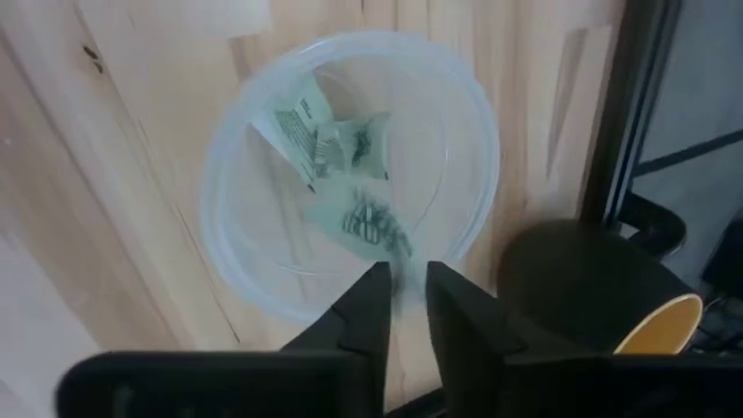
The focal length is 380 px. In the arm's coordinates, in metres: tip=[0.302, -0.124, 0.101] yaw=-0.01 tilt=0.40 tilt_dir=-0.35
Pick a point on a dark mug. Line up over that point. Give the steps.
Dark mug: pixel (586, 295)
Spot straight below the gripper: (314, 153)
Gap right in the image ~ 0.150 m
Gap up in the image ~ -0.090 m
Image right, in the arm's axes = (cos(yaw), sin(yaw)) = (cos(-0.01), sin(-0.01)) = (1.000, -0.010)
Image up, in the arm's axes = (-sin(yaw), cos(yaw)) = (0.010, 1.000)
Move = gap right * image right + gap up * image up = 0.150 * (1.000, -0.010) + (-0.090) * (0.010, 1.000) = (0.149, -0.091) m
Goal = tip + move = (0.302, -0.124) + (0.149, -0.091) = (0.451, -0.215) m
Distance to move = sqrt(0.149**2 + (-0.091)**2) = 0.175 m
Already lined up (within 0.02 m)? 0.175 >= 0.02, so no
